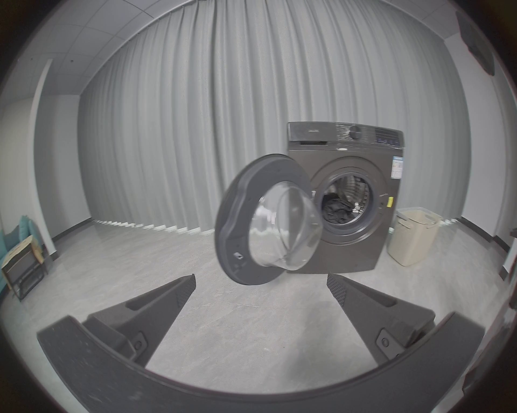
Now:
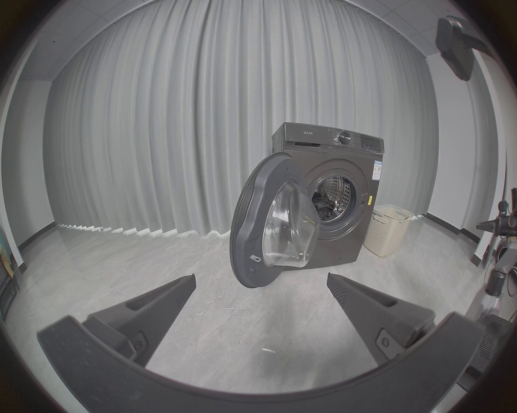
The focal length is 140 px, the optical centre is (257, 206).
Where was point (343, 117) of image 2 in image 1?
[364, 113]
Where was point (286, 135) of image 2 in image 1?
[290, 134]
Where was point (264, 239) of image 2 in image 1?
[252, 238]
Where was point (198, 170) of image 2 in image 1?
[219, 172]
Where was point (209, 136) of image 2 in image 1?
[228, 140]
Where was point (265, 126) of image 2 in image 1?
[281, 126]
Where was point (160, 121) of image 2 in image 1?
[182, 128]
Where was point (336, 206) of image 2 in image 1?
[356, 208]
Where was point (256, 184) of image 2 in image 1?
[239, 185]
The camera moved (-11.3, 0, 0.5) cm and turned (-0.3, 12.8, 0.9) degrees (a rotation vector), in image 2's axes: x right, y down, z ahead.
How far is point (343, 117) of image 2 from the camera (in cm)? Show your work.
Same point in image 1: (364, 113)
Lens distortion: too large to triangulate
Depth by eye ≈ 99.0 cm
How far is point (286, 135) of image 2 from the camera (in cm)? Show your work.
Same point in image 1: (290, 134)
Lens distortion: too large to triangulate
Depth by eye ≈ 55.0 cm
